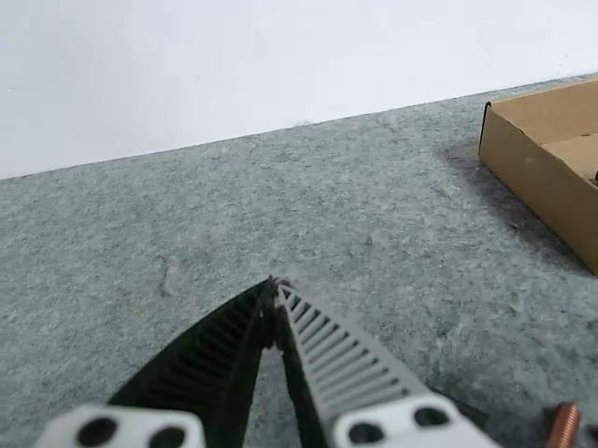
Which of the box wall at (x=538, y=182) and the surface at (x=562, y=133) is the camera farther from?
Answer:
The surface at (x=562, y=133).
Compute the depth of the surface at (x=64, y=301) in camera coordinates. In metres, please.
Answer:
0.297 m.
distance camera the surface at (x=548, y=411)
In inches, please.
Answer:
7.5 in.
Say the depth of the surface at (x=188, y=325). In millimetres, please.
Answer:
262 mm.
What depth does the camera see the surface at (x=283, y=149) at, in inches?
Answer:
16.5 in.
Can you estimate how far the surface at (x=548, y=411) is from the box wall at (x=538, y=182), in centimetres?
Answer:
15.1 cm.
